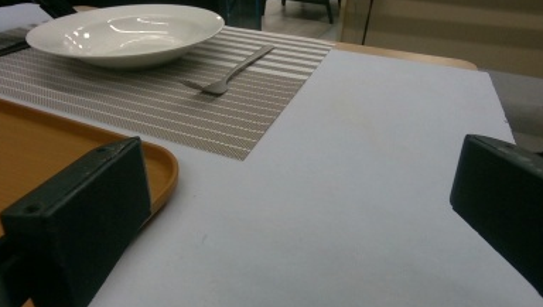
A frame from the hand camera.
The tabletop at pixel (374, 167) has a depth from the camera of 21.7cm.
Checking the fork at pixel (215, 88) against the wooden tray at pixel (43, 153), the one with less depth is the wooden tray.
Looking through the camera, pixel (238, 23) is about 192.8cm away.
